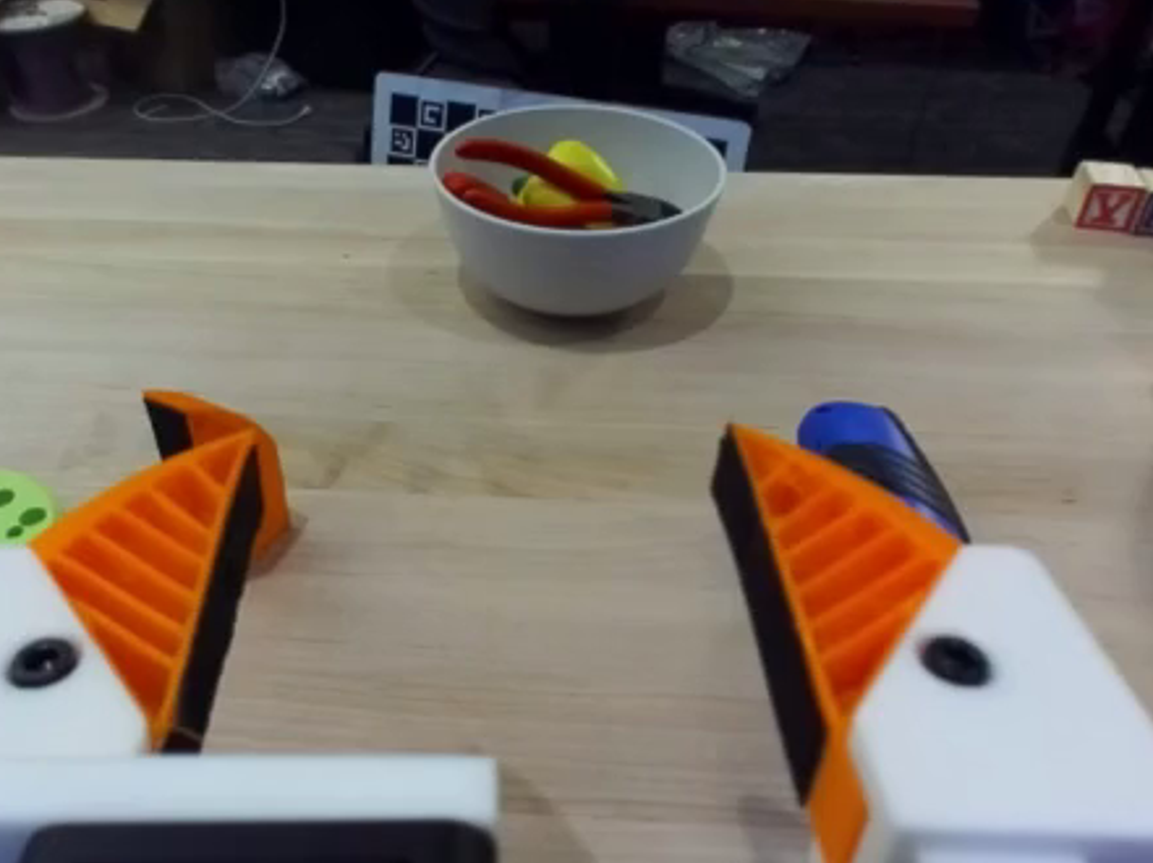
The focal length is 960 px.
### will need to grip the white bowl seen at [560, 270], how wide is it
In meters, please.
0.13 meters

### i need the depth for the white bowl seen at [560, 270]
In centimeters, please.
Depth: 45 centimeters.

